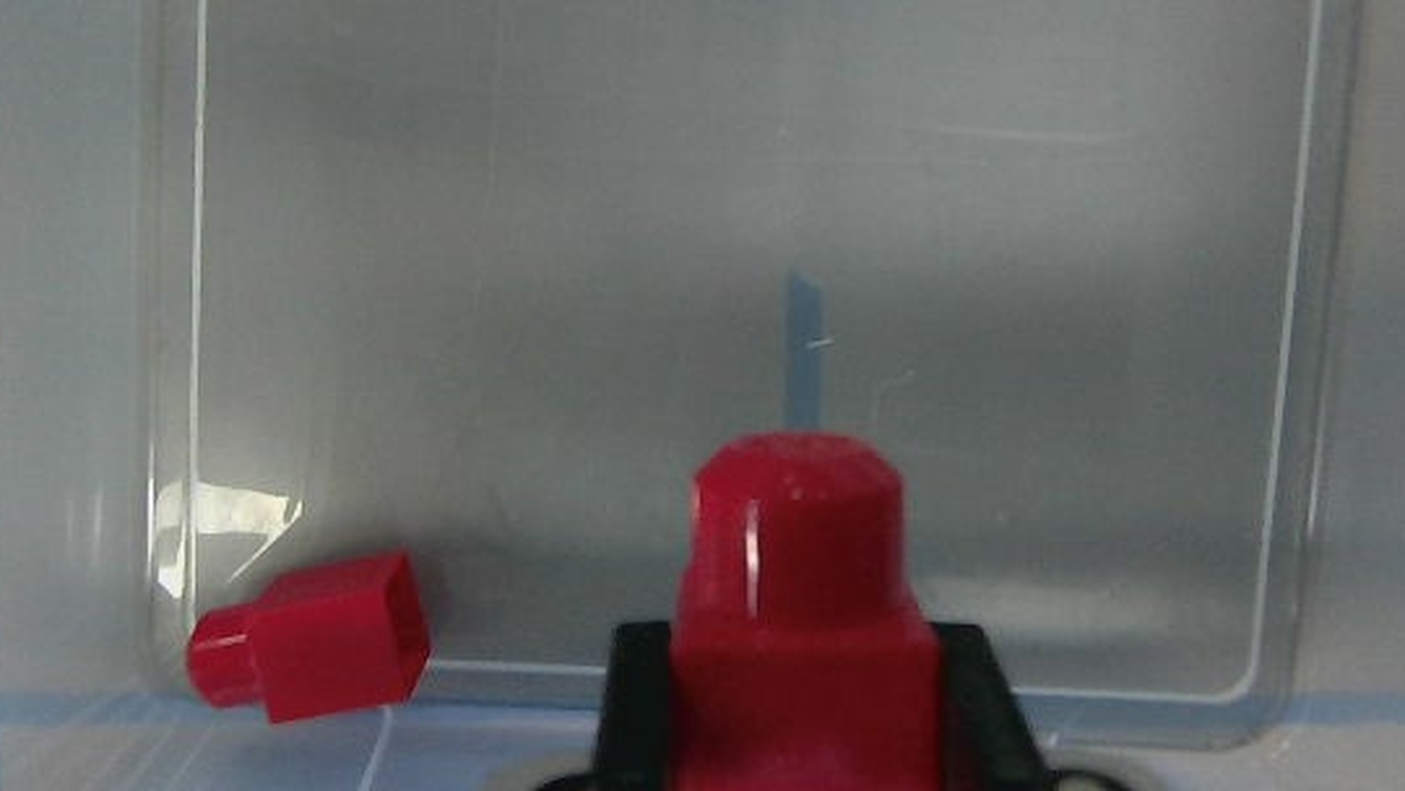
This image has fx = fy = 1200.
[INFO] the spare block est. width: 39 mm
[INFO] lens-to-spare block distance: 305 mm
